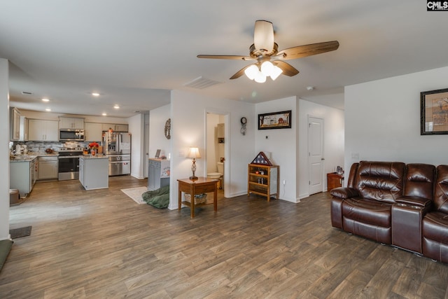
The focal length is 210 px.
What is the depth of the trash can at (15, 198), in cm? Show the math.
Endpoints: (14, 188), (14, 204)
Physical span: about 34.8 cm
Span in pixels = 204 - 188 = 16 px
Distance = focal length * physical span / span in pixels = 210 * 34.8 / 16 = 456.7 cm
